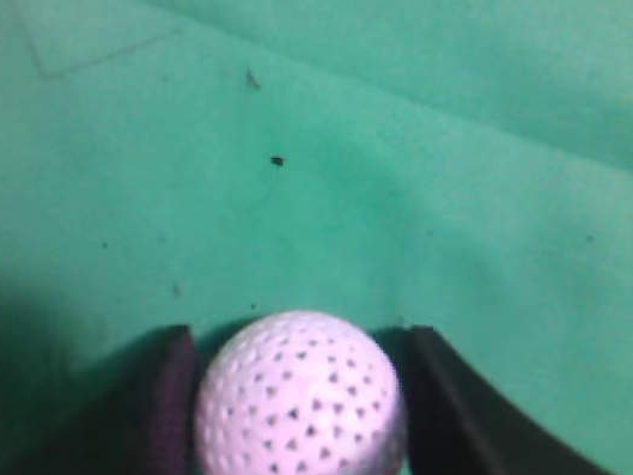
Need depth of pixel (49, 16) from the camera. Report lengths in cm. Format: JSON
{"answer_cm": 12.1}

how far away is pixel (545, 28) from the camera in this shot
Report lengths in cm. Format: JSON
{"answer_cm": 12.4}

Would you say pixel (469, 294) lies more than 9 cm from where the camera is? Format: JSON
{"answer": true}

What depth does the camera see pixel (419, 224) at? Report lengths in cm. Format: JSON
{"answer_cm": 13.1}

please estimate depth for pixel (102, 349)
Report lengths in cm. Format: JSON
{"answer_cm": 13.5}

If I drew a straight line from pixel (469, 294) to pixel (49, 16), how long would it be? Report lengths in cm. Format: JSON
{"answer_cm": 10.9}

